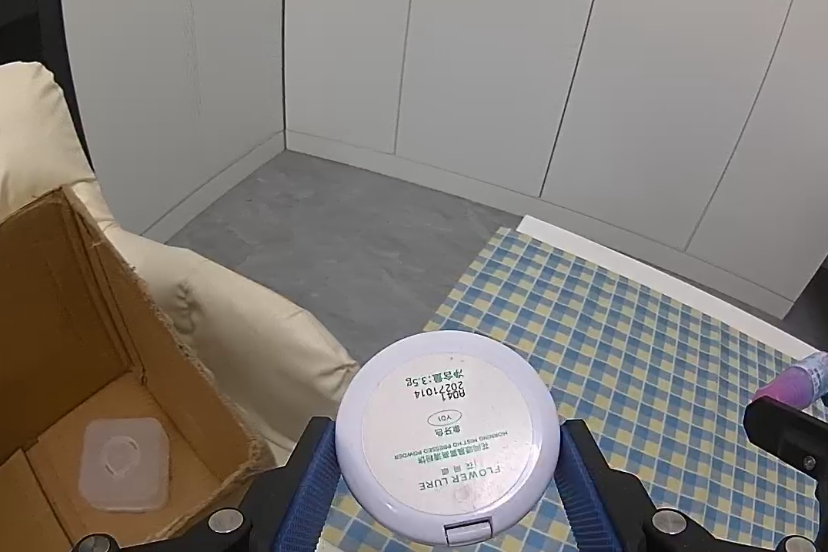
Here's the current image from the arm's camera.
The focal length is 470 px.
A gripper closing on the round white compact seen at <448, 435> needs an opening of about 6 cm.
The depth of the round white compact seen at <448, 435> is 11 cm.
